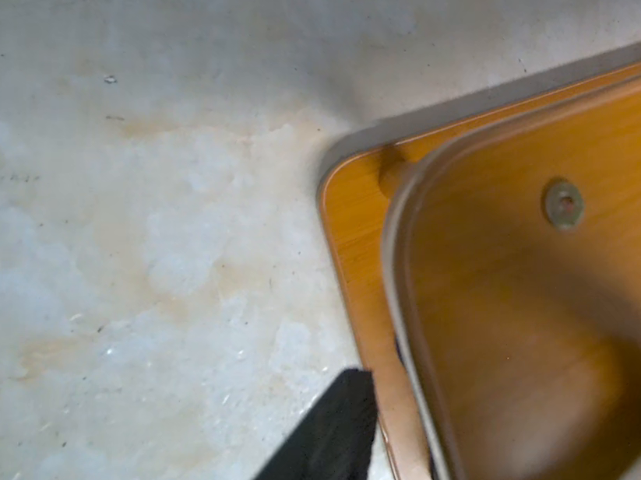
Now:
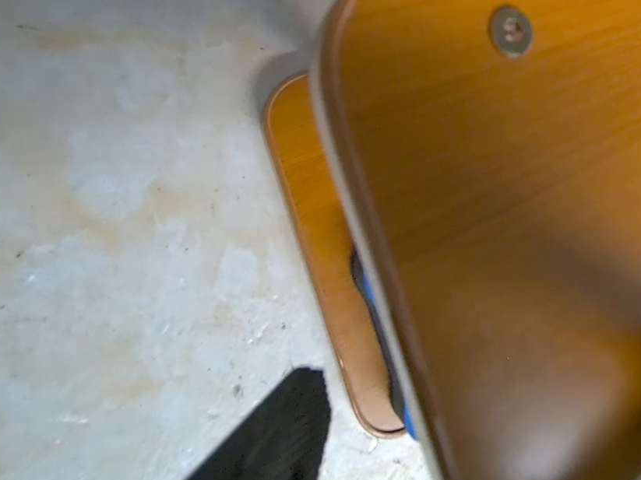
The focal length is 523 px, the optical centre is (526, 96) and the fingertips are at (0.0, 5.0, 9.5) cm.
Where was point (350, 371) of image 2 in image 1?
[393, 444]
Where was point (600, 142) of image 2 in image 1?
out of view
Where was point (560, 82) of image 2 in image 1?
[607, 246]
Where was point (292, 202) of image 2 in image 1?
[343, 277]
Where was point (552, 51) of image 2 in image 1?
[600, 217]
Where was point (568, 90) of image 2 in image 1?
[615, 252]
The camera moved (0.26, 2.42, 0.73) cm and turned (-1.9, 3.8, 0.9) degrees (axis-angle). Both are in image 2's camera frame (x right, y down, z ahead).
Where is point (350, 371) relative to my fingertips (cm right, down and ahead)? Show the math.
Match in image 1: (393, 444)
Lens distortion: small, but non-square pixels can throw off triangulation
Estimated depth ≈ 19.8 cm
Right of the camera ≈ -6.6 cm
Down from the camera ≈ 9.8 cm
From the fingertips = (right, down, depth) - fingertips = (-6.6, 9.8, 19.8) - (0.0, 5.0, 9.5) = (-6.6, 4.8, 10.3) cm
Would the fingertips close on that exact spot? no
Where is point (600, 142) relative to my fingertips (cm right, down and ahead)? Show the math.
Match in image 1: out of view, so can't triangulate
Estimated depth ≈ 9.1 cm
Right of the camera = (x - centre x) × depth / focal length = (600 - 526) × 9.1 / 523 = 1.3 cm
Down from the camera = (y - centre y) × depth / focal length = (142 - 96) × 9.1 / 523 = 0.8 cm
From the fingertips = (right, down, depth) - fingertips = (1.3, 0.8, 9.1) - (0.0, 5.0, 9.5) = (1.3, -4.2, -0.4) cm
Would the fingertips close on that exact spot? no
